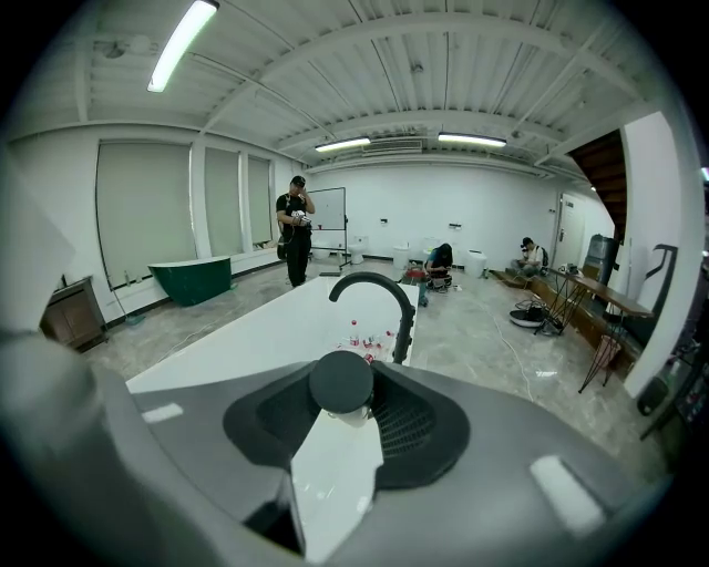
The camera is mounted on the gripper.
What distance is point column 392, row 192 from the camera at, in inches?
Roughly 159 in
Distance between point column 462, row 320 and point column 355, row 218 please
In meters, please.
Roughly 3.89 m
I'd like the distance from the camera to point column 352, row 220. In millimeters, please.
Roughly 4721 mm
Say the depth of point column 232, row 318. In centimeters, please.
Roughly 178 cm
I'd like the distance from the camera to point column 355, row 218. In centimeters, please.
Roughly 468 cm
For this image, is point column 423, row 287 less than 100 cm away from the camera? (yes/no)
No
